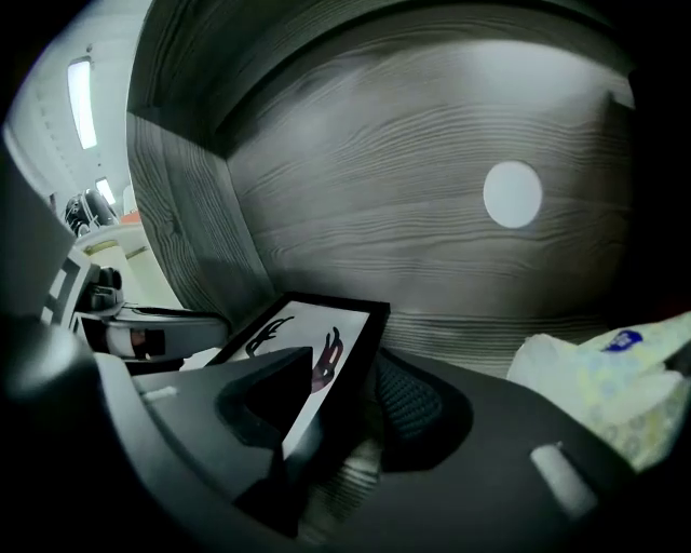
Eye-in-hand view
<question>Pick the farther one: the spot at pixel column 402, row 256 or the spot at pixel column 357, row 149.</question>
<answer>The spot at pixel column 402, row 256.</answer>
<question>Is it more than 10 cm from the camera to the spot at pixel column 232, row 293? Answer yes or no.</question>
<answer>Yes.</answer>
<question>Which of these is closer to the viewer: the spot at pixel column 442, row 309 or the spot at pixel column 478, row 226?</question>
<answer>The spot at pixel column 478, row 226.</answer>
